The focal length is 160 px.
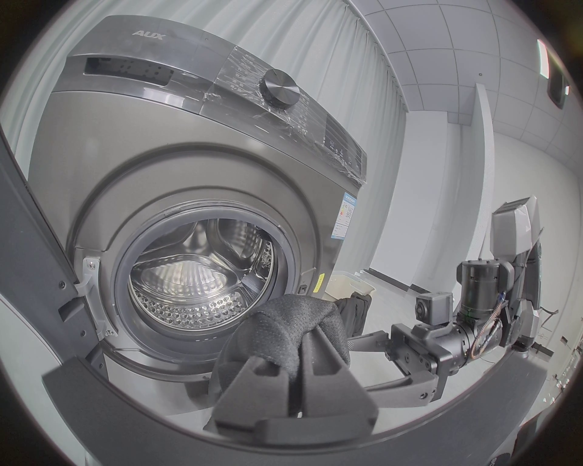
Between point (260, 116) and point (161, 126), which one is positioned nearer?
point (161, 126)

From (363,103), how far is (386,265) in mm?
2100

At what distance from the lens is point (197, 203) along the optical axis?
176 millimetres

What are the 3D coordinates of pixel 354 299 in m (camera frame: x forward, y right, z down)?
(0.620, 0.273, 0.289)

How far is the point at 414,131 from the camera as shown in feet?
6.009

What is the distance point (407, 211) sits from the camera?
77.09 inches

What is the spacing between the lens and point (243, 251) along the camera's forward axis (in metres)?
0.585

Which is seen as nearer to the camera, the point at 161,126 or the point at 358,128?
the point at 161,126

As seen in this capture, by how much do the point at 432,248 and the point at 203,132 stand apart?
8.975 ft

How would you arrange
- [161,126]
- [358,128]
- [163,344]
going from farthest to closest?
[358,128] > [163,344] > [161,126]

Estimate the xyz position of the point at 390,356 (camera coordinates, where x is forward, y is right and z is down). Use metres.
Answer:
(0.146, 0.125, 0.157)

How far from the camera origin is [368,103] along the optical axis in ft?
3.784

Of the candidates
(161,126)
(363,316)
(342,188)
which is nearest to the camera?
(161,126)

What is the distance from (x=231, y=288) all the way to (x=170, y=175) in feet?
1.710

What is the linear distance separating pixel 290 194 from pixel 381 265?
2.422m

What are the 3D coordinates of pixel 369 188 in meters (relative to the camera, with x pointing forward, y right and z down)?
(1.542, 0.835, -0.477)

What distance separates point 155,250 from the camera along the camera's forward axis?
378 mm

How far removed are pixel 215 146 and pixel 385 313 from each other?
1.651 m

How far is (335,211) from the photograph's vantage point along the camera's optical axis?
1.127 ft

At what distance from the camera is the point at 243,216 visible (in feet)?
0.714

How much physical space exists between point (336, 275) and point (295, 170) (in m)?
0.848

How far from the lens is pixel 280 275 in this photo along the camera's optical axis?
339 millimetres
